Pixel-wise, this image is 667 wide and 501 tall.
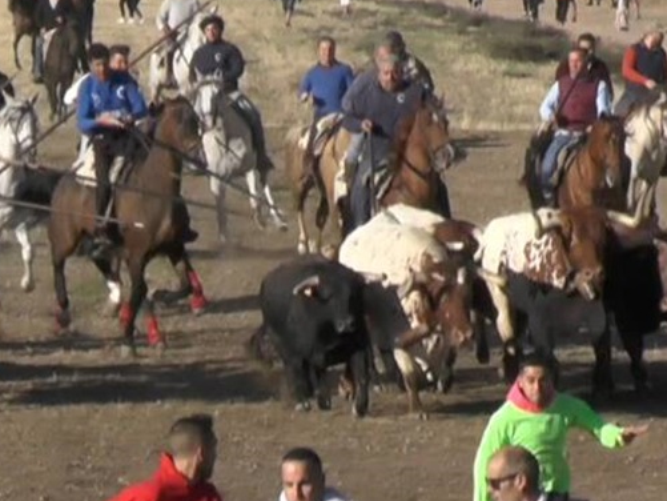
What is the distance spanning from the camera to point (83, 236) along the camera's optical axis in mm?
22223

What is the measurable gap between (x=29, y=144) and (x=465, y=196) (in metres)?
9.51

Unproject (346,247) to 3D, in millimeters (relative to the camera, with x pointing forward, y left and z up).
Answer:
(19314, -93, 23)

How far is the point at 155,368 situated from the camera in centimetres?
2078

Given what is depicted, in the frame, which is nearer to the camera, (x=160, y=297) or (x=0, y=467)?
(x=0, y=467)

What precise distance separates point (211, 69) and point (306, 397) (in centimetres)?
764

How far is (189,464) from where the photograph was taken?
967 cm

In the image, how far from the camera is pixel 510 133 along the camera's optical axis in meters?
39.6

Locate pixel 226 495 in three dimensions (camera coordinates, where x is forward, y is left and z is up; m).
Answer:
(16.30, 0.63, -1.44)

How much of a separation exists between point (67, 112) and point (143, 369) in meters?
4.26

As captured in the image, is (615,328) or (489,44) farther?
(489,44)

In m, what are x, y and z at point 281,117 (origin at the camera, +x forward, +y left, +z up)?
(41.54, 0.78, 1.98)

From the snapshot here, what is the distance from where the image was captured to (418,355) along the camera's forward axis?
18.7 m

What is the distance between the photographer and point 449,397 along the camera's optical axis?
19.4 m

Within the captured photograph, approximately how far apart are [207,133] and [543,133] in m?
4.30

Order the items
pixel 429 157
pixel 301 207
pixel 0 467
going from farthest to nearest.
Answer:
pixel 301 207 → pixel 429 157 → pixel 0 467

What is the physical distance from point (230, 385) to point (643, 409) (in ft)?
9.91

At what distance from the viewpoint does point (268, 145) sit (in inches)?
1475

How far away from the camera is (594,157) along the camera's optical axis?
2086 centimetres

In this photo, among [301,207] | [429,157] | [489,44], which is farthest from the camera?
[489,44]

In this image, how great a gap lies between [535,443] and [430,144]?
32.4 feet

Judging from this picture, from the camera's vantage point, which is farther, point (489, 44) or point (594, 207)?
point (489, 44)

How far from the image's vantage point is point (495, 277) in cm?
1883
